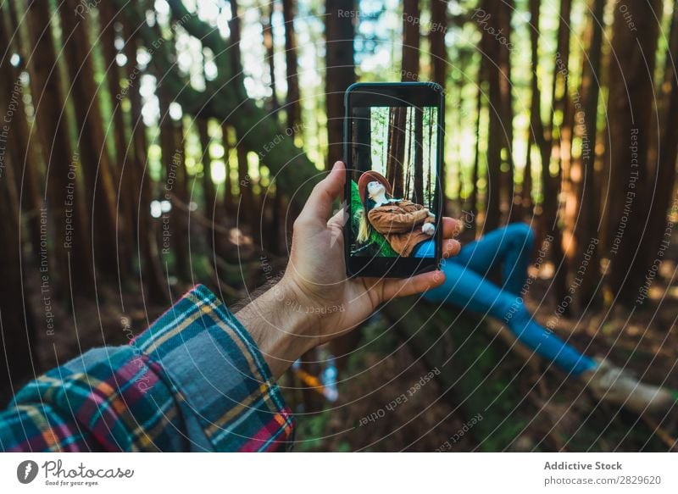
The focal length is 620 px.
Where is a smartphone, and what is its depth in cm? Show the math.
Pixel: (393, 179)
Opposite edges: (391, 277), (397, 82)
Apparent size = √((397 - 391)² + (277 - 82)²) = 195 px
Real size ≈ 14.5 cm
Depth = focal length × real size / apparent size = 620 × 14.5 / 195 = 46.1 cm
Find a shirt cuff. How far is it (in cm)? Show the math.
Pixel: (219, 374)
Opposite edges: (169, 308), (273, 449)
Apparent size = √((273 - 169)² + (449 - 308)²) = 175 px
Real size ≈ 12.1 cm
Depth = focal length × real size / apparent size = 620 × 12.1 / 175 = 42.9 cm
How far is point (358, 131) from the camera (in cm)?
46.4
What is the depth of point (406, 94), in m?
0.459
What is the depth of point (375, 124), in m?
0.461
